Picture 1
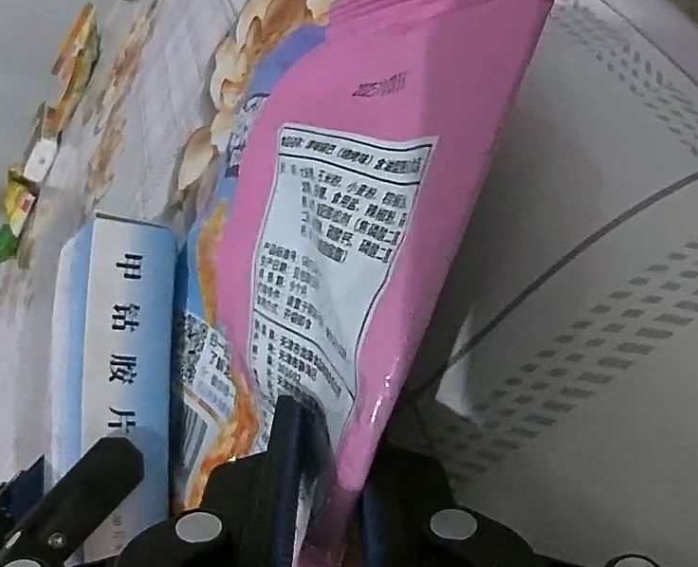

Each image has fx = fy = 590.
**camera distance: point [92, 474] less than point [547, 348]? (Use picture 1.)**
No.

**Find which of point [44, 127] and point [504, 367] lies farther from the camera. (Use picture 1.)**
Point [44, 127].

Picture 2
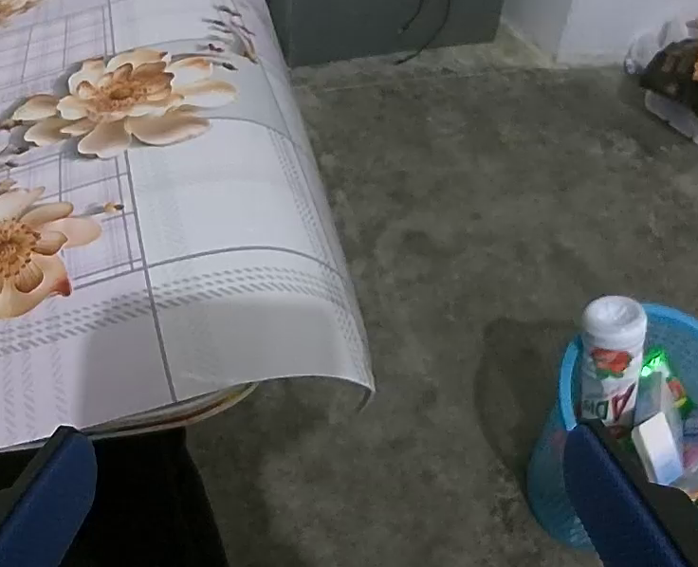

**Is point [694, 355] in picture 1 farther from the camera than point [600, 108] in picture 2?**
No.

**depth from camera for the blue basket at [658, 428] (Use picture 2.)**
About 18.5 in.

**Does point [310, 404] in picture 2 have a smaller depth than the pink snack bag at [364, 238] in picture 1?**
No.

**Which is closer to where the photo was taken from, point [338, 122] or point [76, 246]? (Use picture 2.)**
Point [76, 246].

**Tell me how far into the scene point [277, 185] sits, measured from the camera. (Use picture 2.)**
About 11.2 in.

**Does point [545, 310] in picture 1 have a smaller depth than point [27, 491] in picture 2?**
No.

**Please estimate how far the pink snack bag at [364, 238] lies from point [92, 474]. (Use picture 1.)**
About 4.4 in.

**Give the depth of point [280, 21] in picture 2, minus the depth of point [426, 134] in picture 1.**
40.8 in.

